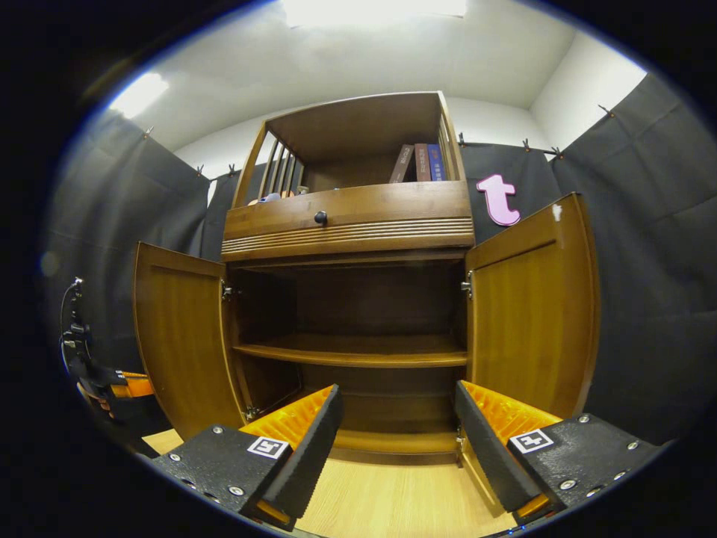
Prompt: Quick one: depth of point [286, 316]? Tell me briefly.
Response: Somewhere near 831 millimetres.

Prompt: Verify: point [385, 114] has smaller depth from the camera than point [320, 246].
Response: nope

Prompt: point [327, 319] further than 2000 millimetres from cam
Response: nope

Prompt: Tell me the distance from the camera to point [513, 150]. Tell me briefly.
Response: Somewhere near 1002 millimetres.

